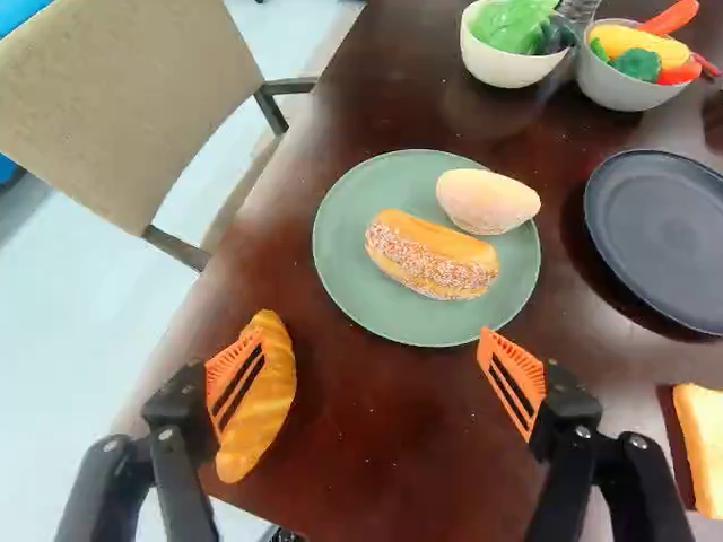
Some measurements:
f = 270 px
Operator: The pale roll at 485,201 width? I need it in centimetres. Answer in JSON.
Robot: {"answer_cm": 6.8}
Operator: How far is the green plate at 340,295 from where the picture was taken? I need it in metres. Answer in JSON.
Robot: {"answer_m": 0.287}
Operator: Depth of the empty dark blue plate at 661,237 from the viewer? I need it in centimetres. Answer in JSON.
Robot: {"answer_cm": 31.9}
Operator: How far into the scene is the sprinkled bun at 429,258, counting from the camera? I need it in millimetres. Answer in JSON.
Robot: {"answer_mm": 250}
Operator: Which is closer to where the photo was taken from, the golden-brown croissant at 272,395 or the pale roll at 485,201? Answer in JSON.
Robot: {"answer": "golden-brown croissant"}
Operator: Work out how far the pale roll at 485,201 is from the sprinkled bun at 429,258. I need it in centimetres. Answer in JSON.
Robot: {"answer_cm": 9.9}
